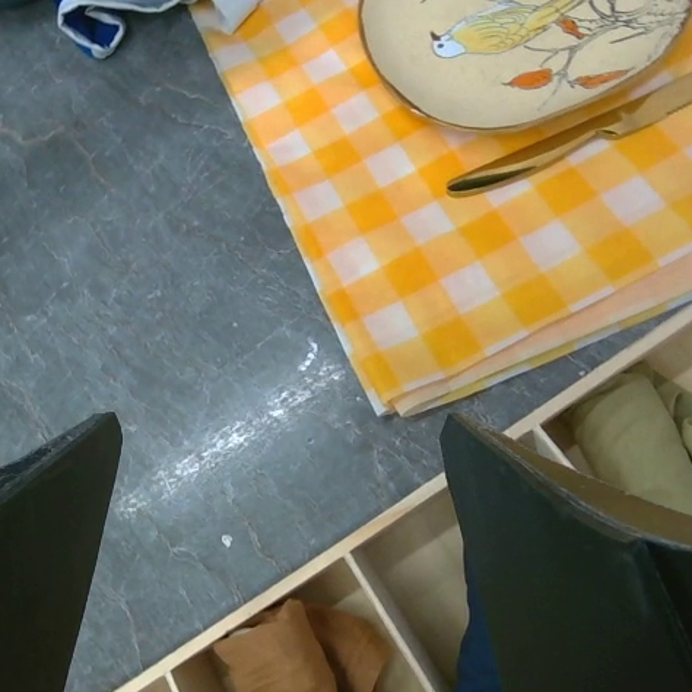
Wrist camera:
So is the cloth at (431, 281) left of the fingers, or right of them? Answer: Right
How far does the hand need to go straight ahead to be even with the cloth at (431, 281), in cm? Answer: 17cm
